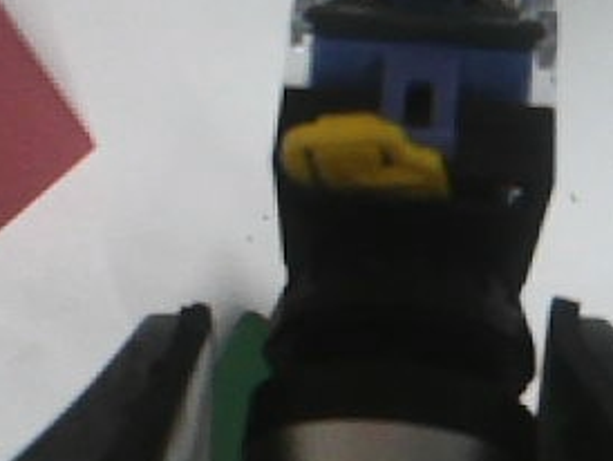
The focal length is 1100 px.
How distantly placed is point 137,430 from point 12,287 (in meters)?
0.197

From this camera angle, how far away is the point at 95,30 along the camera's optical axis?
0.764ft

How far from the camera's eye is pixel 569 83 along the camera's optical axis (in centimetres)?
20.3

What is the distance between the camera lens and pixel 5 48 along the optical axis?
0.753ft

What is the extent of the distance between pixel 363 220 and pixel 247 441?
26 mm

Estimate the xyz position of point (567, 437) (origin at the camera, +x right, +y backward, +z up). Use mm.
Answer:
(24, -103, -19)

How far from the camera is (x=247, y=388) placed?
0.250 metres

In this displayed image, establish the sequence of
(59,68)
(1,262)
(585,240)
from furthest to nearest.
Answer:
(1,262)
(59,68)
(585,240)

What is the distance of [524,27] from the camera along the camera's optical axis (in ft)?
0.385

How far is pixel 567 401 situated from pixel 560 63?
4.52 inches

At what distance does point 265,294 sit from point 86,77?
0.062 m

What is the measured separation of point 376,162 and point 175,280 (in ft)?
0.498

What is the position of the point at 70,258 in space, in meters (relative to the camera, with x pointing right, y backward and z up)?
(-0.056, -0.268, -0.006)

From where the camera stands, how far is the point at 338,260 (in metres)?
0.121

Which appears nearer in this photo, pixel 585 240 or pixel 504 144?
pixel 504 144

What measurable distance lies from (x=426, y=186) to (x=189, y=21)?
12.1 cm

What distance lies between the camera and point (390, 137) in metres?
0.114

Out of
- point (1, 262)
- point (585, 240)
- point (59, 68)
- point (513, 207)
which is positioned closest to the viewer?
point (513, 207)

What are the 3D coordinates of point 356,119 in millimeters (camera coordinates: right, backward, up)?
(5, -115, 12)

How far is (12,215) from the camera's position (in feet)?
0.723

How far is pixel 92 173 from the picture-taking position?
0.253 m

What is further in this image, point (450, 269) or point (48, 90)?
point (48, 90)
